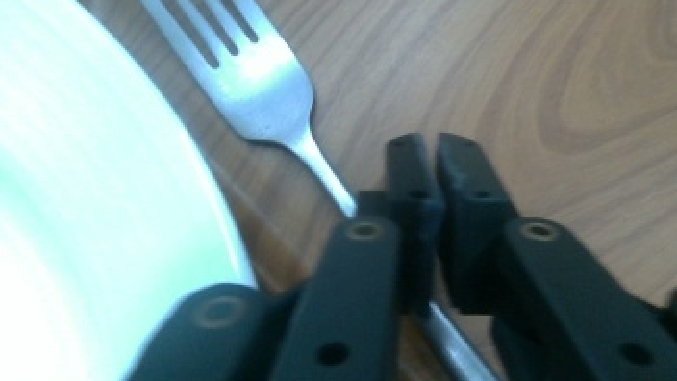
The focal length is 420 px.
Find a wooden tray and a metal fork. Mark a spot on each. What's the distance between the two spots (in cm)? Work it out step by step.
Wooden tray: pixel (616, 95), depth: about 12.0 cm
Metal fork: pixel (252, 74), depth: about 10.5 cm
Gap across the image: about 10.0 cm
Depth gap = 12.0 - 10.5 = 1.5 cm
Straight-line distance = sqrt(gap across the image^2 + depth gap^2) = sqrt(10.0^2 + 1.5^2) = 10.1 cm
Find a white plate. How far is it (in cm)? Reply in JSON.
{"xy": [79, 218], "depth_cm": 7.6}
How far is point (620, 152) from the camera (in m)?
0.12
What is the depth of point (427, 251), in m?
0.08
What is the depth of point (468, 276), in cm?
8.4
